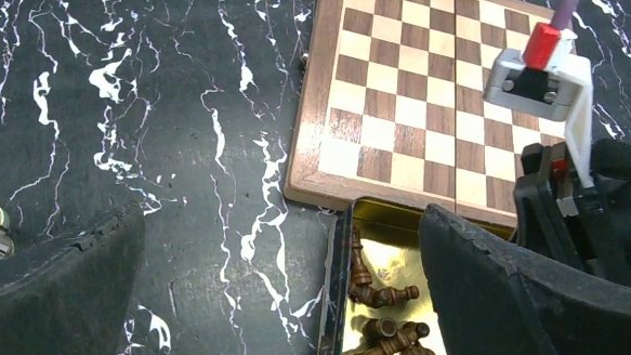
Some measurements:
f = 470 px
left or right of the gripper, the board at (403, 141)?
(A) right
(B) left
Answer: A
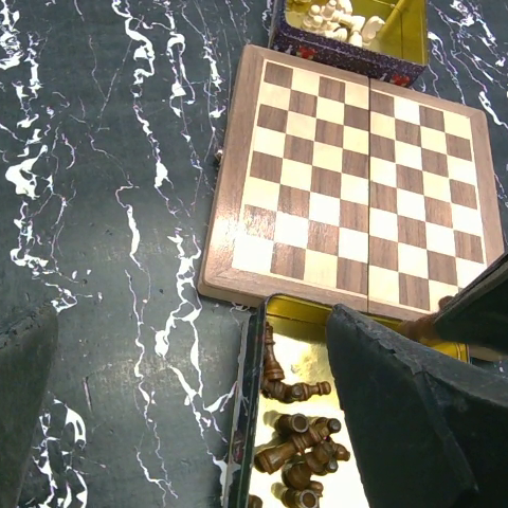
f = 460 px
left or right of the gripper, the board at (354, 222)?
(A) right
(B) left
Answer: A
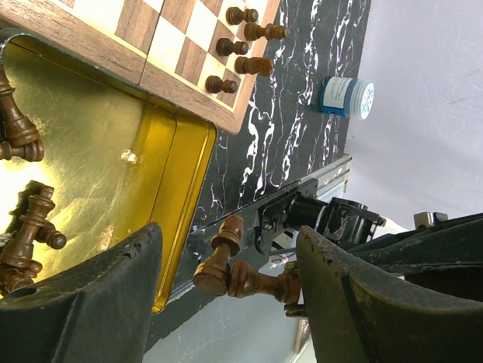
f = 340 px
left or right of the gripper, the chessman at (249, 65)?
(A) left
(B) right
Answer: B
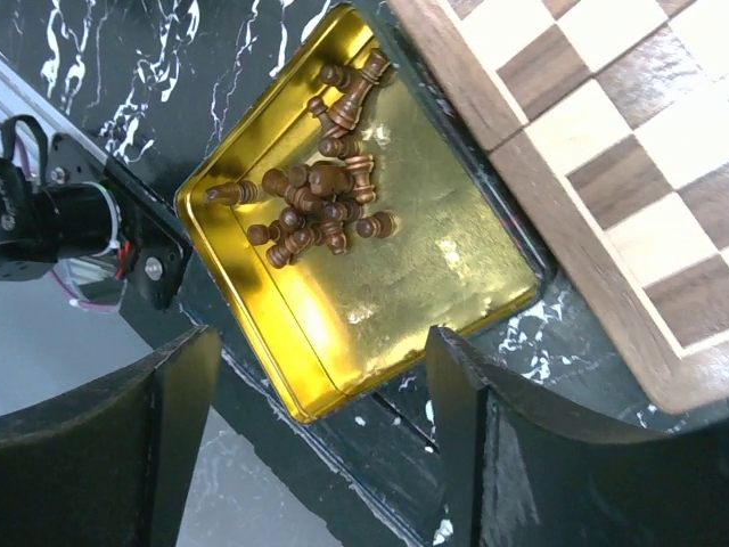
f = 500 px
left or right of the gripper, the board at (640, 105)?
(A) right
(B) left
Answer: A
